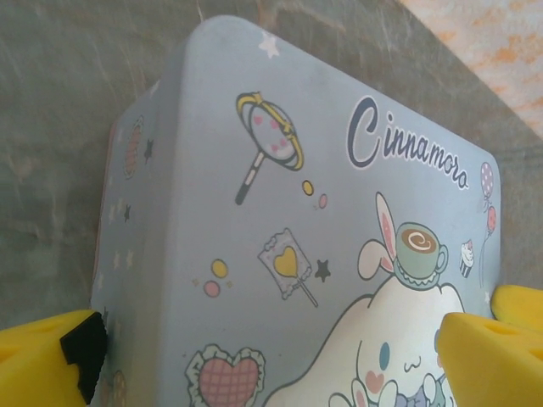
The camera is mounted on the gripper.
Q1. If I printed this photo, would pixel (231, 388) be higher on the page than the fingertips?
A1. No.

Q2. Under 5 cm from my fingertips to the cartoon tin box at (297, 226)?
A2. Yes.

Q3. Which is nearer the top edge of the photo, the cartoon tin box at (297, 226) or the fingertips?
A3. The cartoon tin box at (297, 226).

